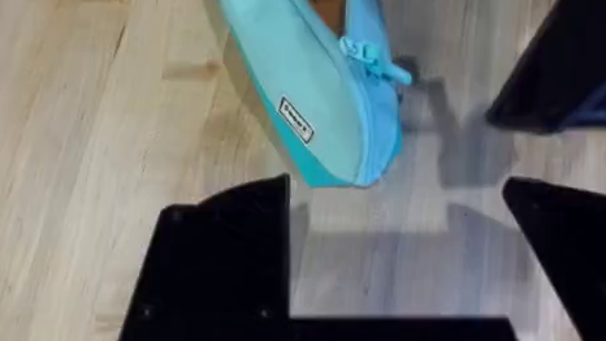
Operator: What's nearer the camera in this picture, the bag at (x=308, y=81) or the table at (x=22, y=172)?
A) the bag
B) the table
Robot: A)
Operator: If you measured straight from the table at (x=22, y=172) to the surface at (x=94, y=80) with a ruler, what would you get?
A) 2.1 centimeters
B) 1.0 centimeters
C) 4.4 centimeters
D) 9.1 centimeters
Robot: D)
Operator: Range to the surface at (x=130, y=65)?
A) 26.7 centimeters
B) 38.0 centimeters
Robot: B)
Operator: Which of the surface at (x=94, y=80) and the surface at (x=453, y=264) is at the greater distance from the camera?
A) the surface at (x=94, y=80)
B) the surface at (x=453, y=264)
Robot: A)
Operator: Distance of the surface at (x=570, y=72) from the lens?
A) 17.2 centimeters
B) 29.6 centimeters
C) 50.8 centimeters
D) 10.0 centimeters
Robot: A)
